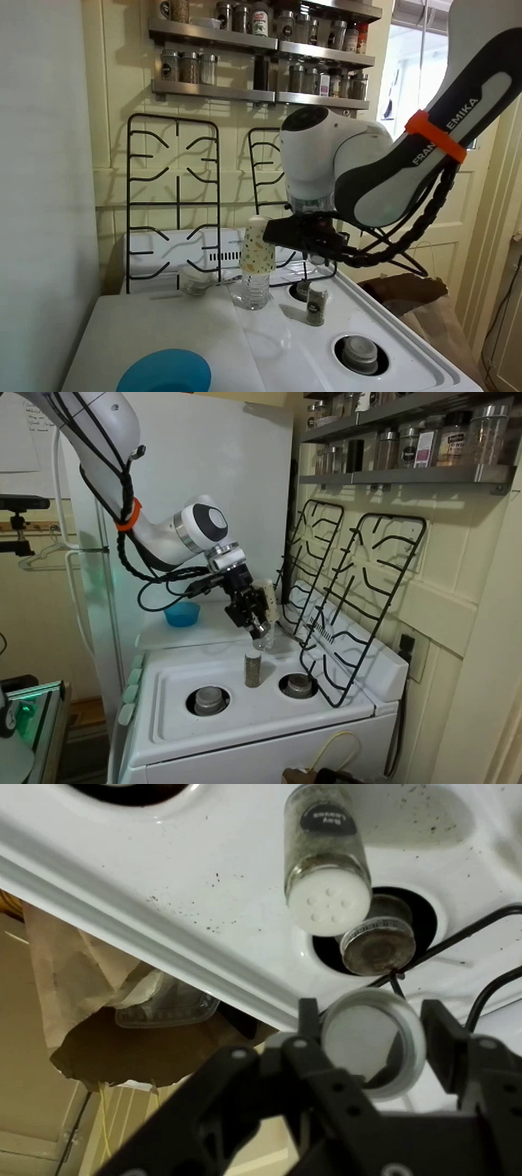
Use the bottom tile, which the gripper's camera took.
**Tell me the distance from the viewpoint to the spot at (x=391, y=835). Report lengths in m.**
0.252 metres

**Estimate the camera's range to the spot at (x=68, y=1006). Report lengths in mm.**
474 millimetres

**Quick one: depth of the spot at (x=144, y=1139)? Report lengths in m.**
0.088 metres

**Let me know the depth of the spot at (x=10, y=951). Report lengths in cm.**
155.6 centimetres

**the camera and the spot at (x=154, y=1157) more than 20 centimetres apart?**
No

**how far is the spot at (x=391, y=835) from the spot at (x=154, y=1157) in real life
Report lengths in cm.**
23.8 centimetres

